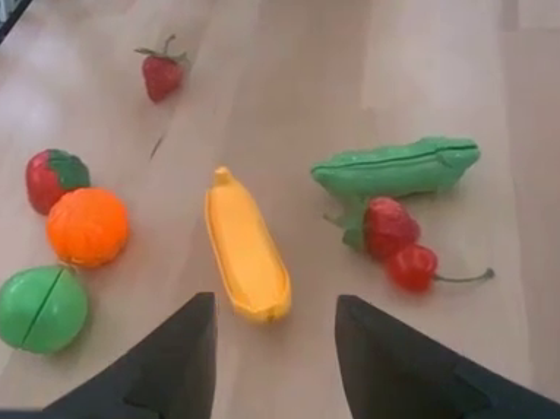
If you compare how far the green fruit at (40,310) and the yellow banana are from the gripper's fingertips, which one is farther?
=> the green fruit
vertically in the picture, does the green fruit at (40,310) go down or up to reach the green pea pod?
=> up
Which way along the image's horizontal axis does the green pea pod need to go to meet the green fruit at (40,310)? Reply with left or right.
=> left
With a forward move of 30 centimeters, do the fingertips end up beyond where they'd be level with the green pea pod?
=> yes
